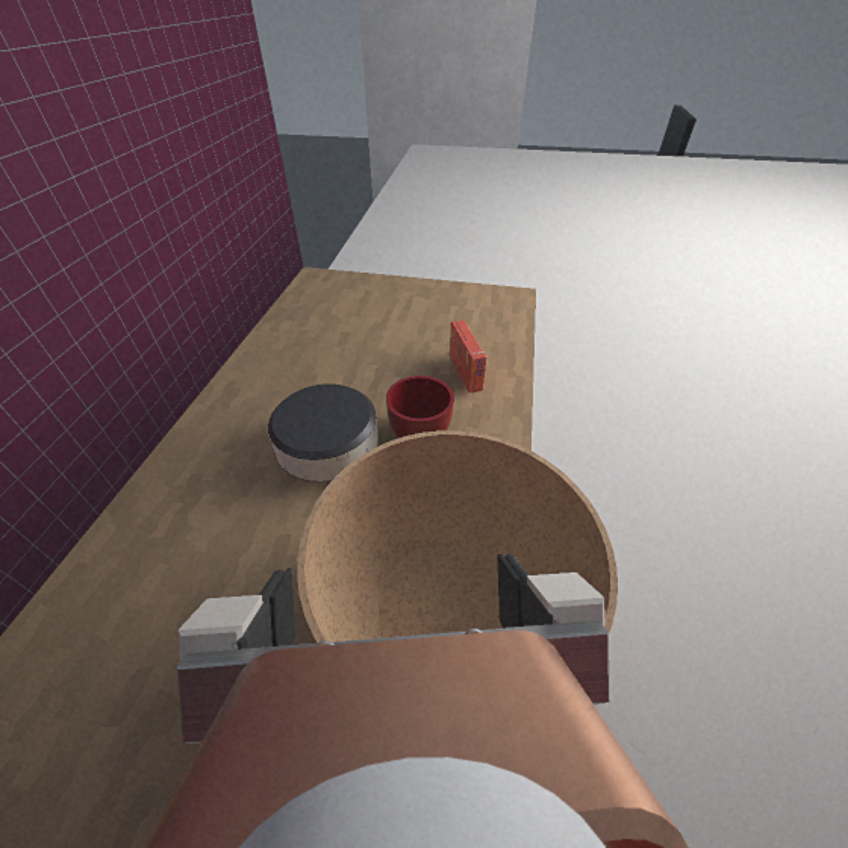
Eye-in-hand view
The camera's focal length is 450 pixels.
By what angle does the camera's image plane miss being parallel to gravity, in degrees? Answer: 45
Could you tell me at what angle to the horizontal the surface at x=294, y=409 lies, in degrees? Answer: 0
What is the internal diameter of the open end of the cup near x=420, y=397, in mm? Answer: 49
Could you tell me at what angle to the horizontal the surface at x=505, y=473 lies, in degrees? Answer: 82
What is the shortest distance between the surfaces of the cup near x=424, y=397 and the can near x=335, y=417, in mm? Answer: 9
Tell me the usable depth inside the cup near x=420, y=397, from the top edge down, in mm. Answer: 37
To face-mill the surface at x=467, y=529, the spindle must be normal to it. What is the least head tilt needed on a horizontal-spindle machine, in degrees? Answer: 42
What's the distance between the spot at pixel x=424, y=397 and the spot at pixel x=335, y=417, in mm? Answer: 83
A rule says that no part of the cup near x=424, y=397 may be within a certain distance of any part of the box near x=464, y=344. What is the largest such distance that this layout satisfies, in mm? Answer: 41
